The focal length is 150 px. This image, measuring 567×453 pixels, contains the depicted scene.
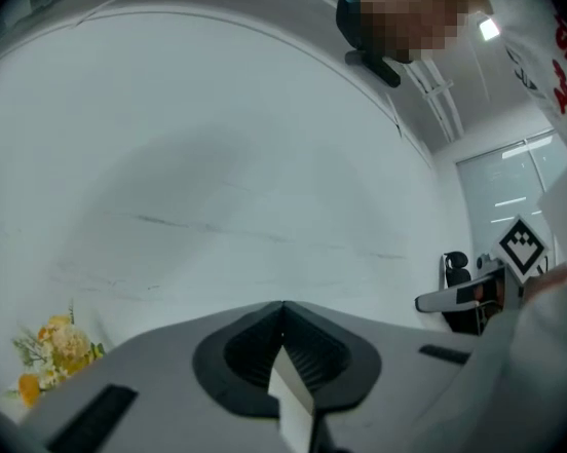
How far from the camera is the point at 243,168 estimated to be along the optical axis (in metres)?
0.343

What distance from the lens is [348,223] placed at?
478 mm

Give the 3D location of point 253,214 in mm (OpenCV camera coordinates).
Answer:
(-67, -27, 339)

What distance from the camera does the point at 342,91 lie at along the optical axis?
2.131 ft

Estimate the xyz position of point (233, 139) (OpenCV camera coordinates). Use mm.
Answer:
(-121, -215, 341)

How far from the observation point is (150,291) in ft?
0.734

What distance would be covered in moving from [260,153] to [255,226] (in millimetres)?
187

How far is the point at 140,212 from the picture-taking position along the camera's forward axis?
0.233m

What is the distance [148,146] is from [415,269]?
121.7 centimetres

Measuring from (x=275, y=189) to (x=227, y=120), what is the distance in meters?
0.222

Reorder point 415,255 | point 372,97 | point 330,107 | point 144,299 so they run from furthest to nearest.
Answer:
point 372,97
point 415,255
point 330,107
point 144,299

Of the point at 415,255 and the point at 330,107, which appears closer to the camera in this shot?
the point at 330,107

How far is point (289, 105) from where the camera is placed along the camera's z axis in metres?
0.446

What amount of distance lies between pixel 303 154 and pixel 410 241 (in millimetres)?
747

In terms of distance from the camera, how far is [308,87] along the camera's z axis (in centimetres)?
51.9

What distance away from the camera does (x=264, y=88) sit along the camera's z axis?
41.1 cm

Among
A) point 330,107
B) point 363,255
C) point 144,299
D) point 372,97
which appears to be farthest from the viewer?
point 372,97

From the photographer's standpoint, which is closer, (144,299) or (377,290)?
(144,299)

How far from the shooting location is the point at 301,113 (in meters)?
0.464

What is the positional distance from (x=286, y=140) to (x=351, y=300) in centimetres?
52.8

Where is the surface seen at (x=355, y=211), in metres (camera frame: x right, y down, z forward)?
(0.249, -0.053, 0.505)

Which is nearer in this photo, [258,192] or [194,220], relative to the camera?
[194,220]

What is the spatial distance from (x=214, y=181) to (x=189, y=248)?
0.485 ft
